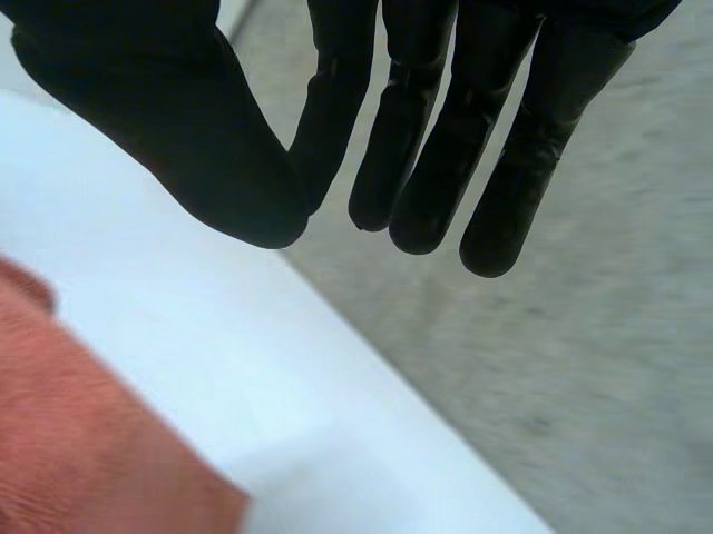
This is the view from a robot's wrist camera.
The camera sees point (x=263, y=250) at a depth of 65.8 cm.
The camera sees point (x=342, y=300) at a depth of 61.9 cm.
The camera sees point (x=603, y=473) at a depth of 43.2 cm.
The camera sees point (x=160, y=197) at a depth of 61.4 cm.
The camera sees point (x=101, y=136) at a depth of 68.0 cm.
